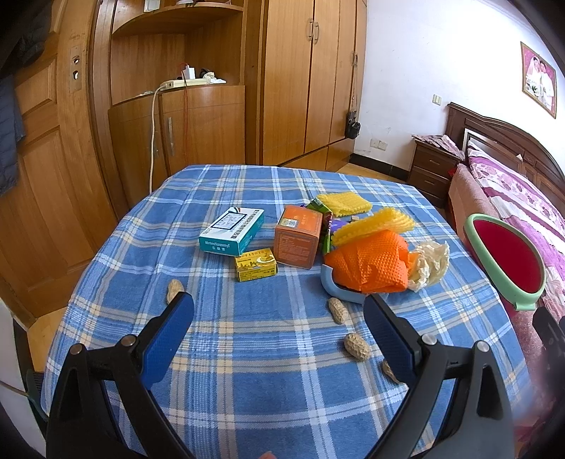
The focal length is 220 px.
Q: What's the z-distance of the orange box at x=297, y=236 from the camera, in centimetres?
A: Approximately 21.3 cm.
Q: What's the depth of the plaid cloth at x=247, y=371 in this frame, in centimetres?
A: That's 14.5 cm.
Q: At what distance from the camera does the surface at x=336, y=62 appear, in centimetres?
A: 110.1 cm, roughly.
Q: Between the teal box at x=231, y=231 and the surface at x=112, y=189, what's closest to the camera?
A: Closer: the teal box at x=231, y=231
Q: Check whether the distance from the camera to the small yellow box at x=256, y=268 is below 30 cm.
A: yes
Q: Would you say the surface at x=426, y=278 lies more than 33 cm from where the camera is?
A: no
Q: What is the distance between the orange box at x=297, y=236 and the teal box at x=231, y=231, measured point to point, in centimetres?
A: Around 7.3 cm, point to point.
